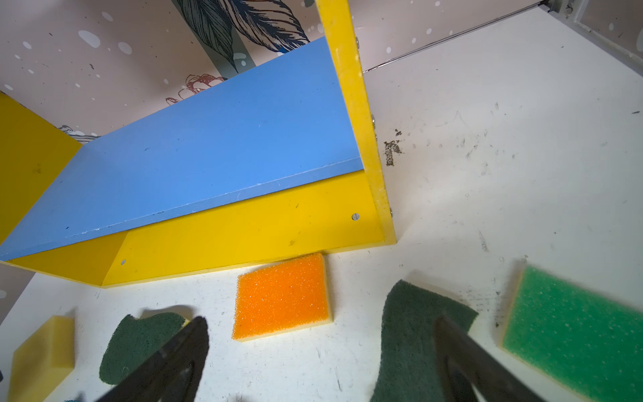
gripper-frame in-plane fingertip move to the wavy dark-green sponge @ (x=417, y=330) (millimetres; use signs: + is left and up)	[-83, -93]
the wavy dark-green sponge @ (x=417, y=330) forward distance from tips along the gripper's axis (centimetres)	6.4
